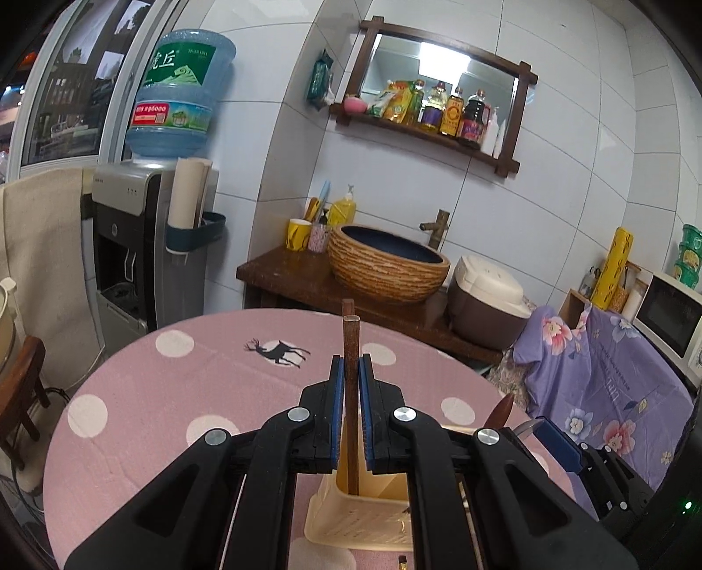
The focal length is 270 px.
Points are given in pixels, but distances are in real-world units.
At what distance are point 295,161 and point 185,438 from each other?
2.832 feet

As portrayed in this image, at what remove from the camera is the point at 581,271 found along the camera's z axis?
92.0 centimetres

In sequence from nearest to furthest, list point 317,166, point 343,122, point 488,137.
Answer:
point 488,137 < point 343,122 < point 317,166

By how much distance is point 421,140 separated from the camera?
90.6 centimetres

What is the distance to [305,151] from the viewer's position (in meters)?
0.872

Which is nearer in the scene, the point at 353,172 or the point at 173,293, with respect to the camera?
the point at 173,293

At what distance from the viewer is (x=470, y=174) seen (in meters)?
0.913

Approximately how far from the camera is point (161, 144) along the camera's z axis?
0.478 m

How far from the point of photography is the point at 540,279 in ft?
3.255

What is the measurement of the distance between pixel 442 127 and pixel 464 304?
2.145ft

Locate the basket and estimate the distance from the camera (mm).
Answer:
[351, 522], 136 mm

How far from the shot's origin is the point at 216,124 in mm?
633

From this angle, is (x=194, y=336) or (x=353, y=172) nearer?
(x=194, y=336)

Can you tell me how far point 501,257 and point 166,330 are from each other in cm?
116.0

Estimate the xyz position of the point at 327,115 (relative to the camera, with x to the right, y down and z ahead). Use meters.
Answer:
(-0.097, -0.716, 0.905)

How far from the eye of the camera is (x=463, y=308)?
2.112 feet

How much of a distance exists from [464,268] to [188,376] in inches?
25.94

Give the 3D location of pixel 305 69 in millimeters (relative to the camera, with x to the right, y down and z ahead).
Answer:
(-138, -673, 589)
